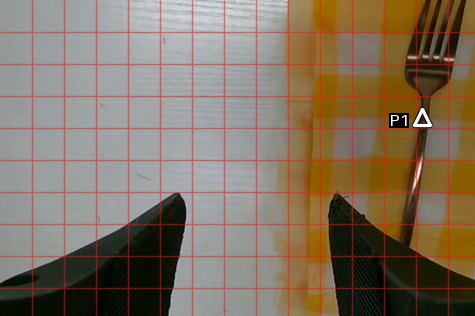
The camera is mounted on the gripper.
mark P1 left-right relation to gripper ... right
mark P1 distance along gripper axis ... 93 mm
